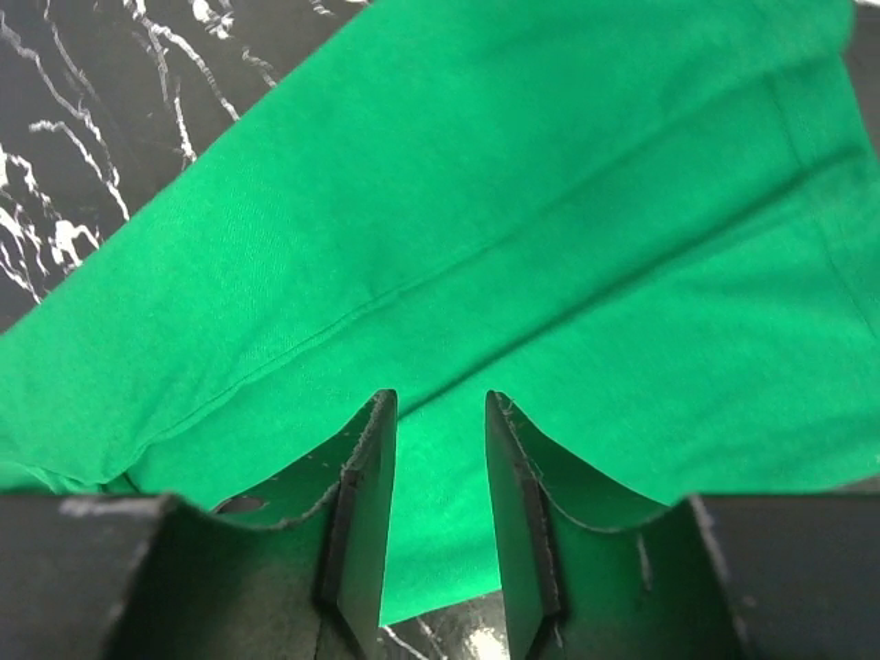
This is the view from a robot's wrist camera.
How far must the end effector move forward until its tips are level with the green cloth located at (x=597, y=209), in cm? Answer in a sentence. The forward offset of the green cloth from the gripper's fingertips along the approach axis is 8.2 cm.
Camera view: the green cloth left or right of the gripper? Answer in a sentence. Relative to my fingers, the green cloth is on my right.
